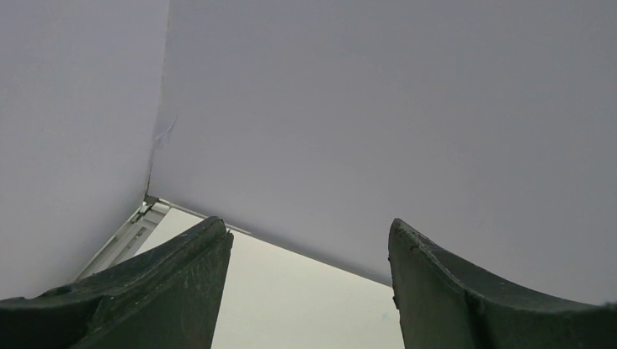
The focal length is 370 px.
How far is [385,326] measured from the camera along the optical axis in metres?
0.631

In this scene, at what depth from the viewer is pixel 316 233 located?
2.265 ft

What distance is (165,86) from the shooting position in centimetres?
59.3

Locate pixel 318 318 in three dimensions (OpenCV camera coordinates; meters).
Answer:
(0.017, 0.239, 0.600)

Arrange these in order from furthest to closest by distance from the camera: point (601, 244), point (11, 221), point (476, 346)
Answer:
point (601, 244)
point (11, 221)
point (476, 346)

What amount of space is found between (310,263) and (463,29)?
0.466 m

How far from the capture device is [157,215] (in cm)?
68.6

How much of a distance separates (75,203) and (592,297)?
2.818ft

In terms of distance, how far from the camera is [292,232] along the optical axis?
0.702 m

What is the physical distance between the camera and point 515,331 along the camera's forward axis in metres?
0.048

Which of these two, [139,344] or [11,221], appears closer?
[139,344]

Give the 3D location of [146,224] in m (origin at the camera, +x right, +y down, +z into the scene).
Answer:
(-0.294, 0.090, 0.667)

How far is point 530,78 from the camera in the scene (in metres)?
0.475

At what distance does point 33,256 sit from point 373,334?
50.0 cm

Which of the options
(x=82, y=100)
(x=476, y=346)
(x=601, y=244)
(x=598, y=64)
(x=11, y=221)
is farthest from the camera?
(x=601, y=244)

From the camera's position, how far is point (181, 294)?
9.9 cm

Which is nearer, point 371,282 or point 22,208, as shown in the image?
point 22,208

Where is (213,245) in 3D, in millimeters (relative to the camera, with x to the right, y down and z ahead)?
(-33, 25, 126)

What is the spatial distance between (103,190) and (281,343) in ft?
1.146

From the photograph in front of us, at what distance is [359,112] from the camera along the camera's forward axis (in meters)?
0.549

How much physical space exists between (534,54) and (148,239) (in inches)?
25.44

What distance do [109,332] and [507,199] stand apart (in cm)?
62.1
